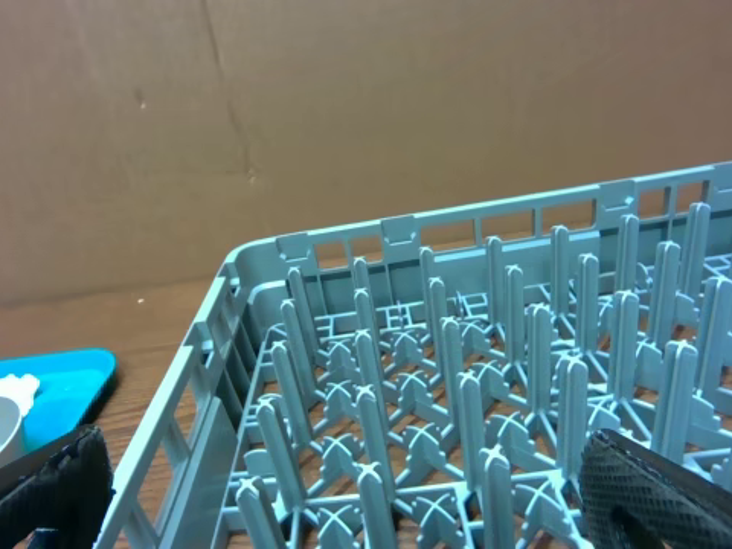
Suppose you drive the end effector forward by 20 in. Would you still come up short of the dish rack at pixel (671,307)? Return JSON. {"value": false}
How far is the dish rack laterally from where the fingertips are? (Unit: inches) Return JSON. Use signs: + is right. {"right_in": 9.1}
